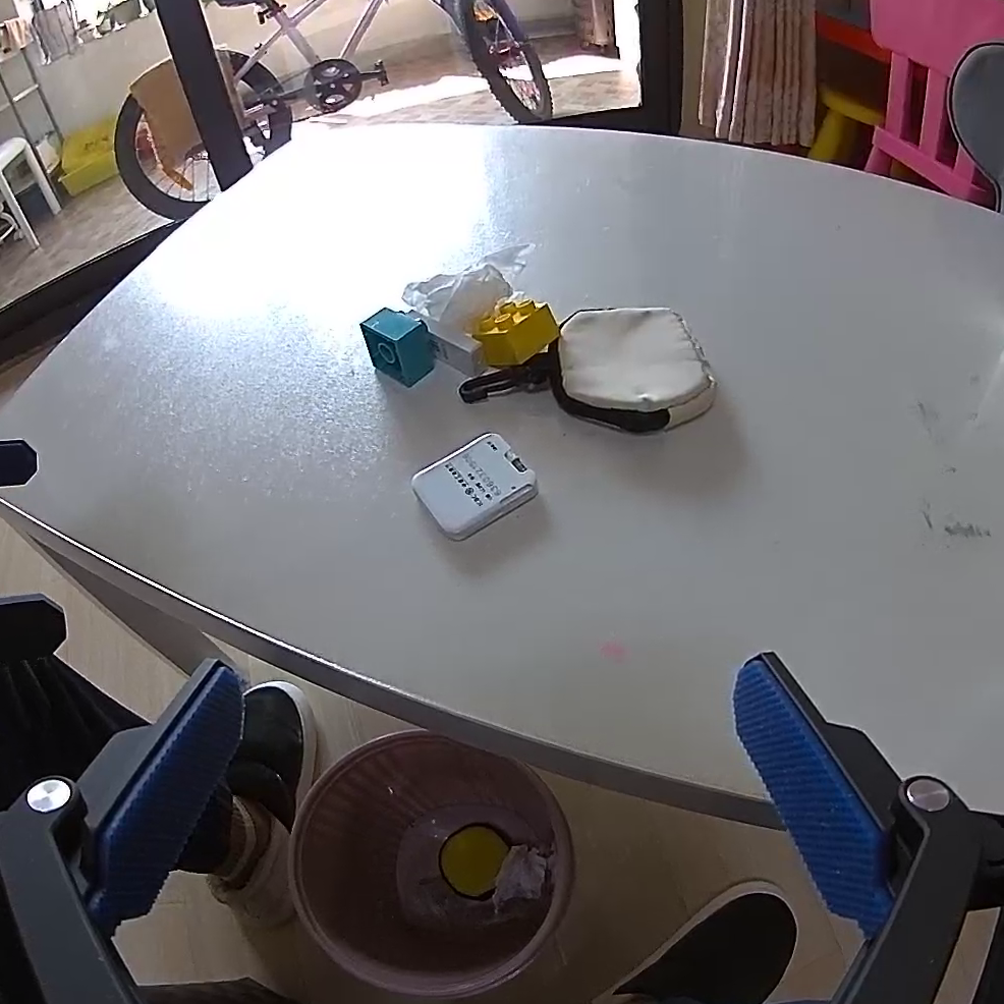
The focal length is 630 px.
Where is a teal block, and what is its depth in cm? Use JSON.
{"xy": [396, 341], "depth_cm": 30.8}
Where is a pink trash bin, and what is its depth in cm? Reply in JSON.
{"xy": [369, 829], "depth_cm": 51.4}
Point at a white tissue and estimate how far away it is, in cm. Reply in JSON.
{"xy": [447, 300], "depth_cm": 32.4}
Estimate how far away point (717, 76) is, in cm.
114.0
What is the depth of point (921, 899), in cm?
4.7
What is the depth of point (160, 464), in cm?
32.5
